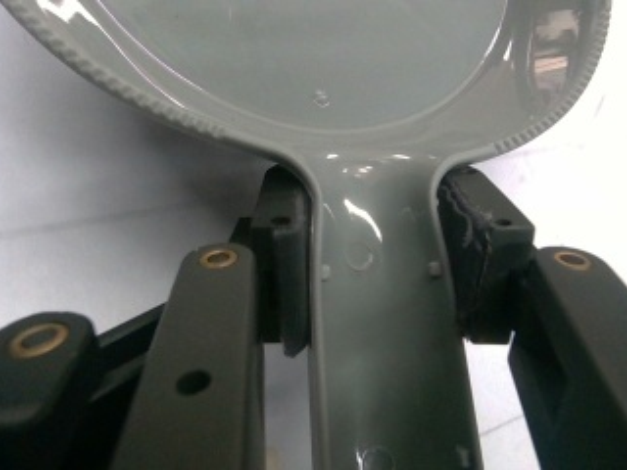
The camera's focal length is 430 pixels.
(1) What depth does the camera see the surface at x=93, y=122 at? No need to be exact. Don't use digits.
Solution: One hundred thirty-six millimetres
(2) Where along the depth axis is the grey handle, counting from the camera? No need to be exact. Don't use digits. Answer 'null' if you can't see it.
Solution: Eighty-eight millimetres
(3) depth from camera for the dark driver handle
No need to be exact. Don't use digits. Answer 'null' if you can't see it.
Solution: null
